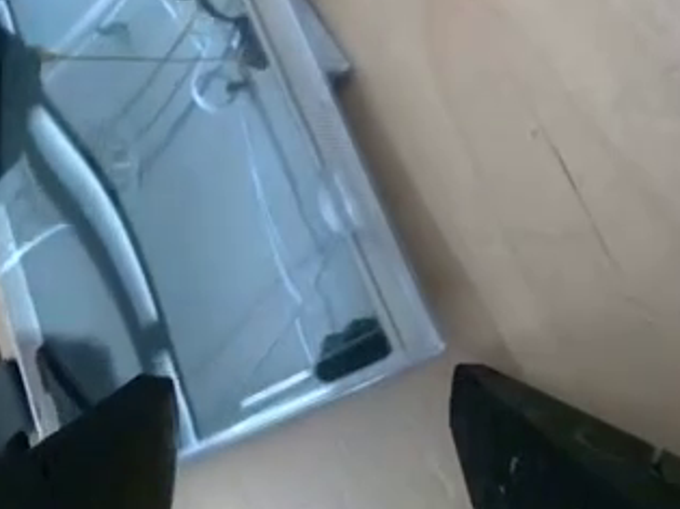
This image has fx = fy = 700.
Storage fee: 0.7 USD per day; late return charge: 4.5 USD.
I'm trying to tell which is farther from the camera, the point at (521, 1) or the point at (109, 197).
Answer: the point at (109, 197)
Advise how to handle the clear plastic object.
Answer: Grip its rim gently and keep it level.
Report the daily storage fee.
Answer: The storage fee is 0.7 USD per day.
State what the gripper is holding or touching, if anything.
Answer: Nothing that can be seen between its fingers.
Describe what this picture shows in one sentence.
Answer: A clear, bluish plastic case or tray with wires and a small black piece in its corner sits on a light tan surface, with two dark gripper fingers at the bottom of the view.
